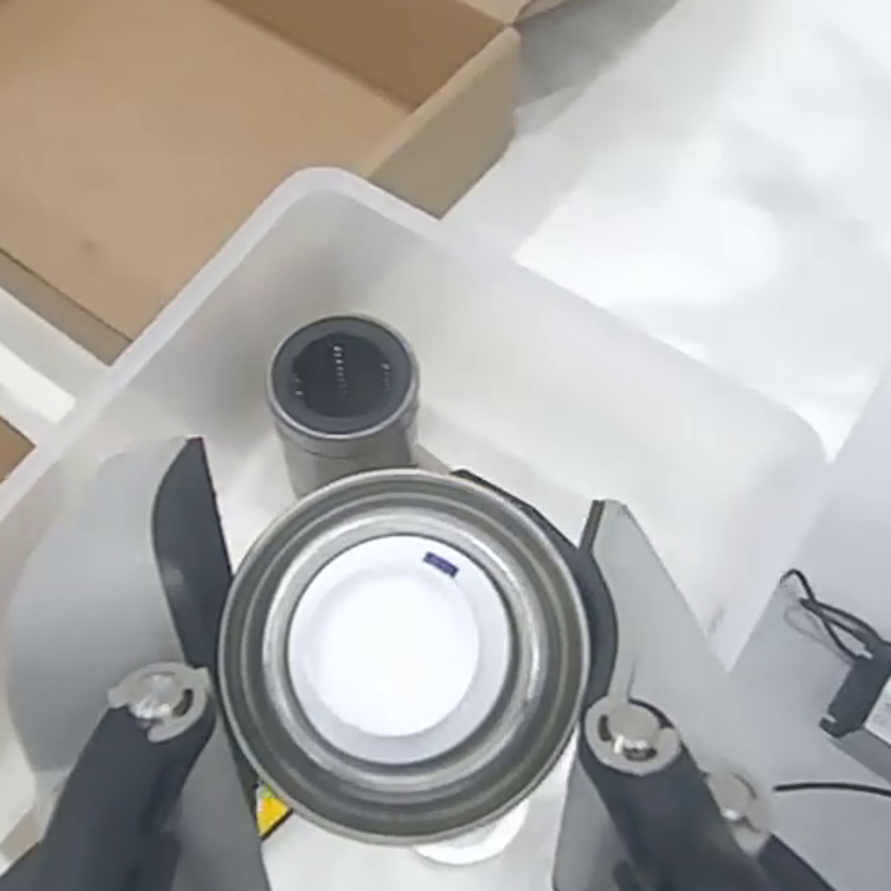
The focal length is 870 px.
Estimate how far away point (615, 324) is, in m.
0.27
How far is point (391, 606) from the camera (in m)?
0.11
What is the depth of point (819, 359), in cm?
37.8
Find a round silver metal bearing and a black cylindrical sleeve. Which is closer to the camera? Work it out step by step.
Round silver metal bearing: pixel (404, 651), depth: about 10.9 cm
Black cylindrical sleeve: pixel (337, 395), depth: about 30.6 cm
Comparison: 10.9 < 30.6
Answer: round silver metal bearing
